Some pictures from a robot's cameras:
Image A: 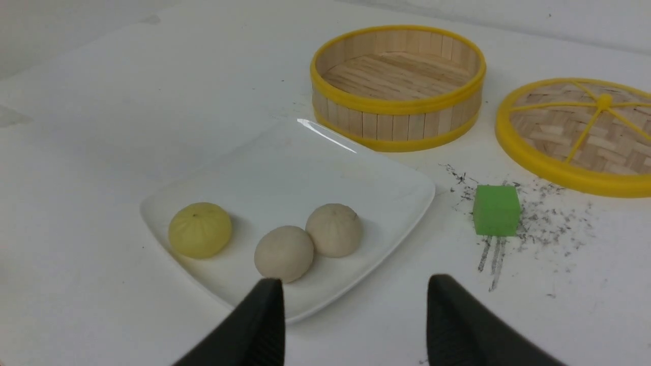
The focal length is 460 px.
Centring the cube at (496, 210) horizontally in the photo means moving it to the left.
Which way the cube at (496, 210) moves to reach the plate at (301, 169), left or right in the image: left.
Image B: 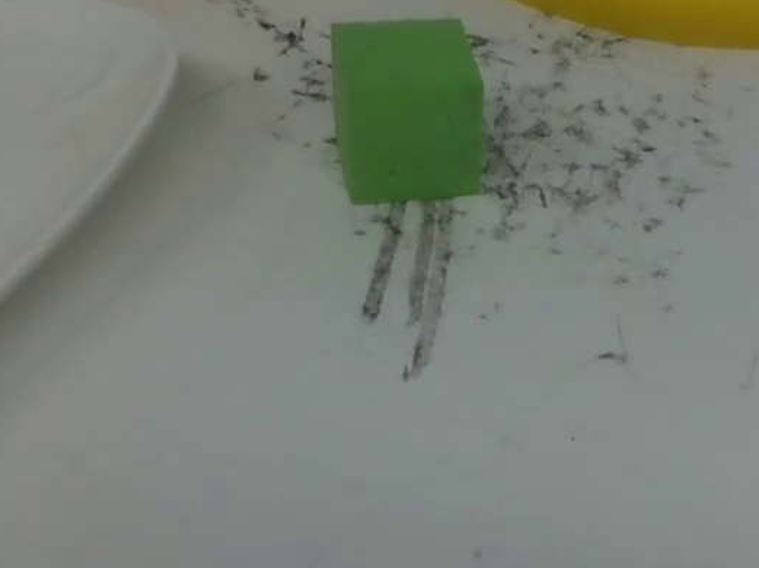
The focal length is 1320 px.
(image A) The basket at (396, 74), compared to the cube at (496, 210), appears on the left side in the image.
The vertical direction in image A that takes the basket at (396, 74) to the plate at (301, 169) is down.
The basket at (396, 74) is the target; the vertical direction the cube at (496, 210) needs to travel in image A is up.
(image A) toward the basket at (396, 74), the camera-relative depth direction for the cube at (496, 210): farther
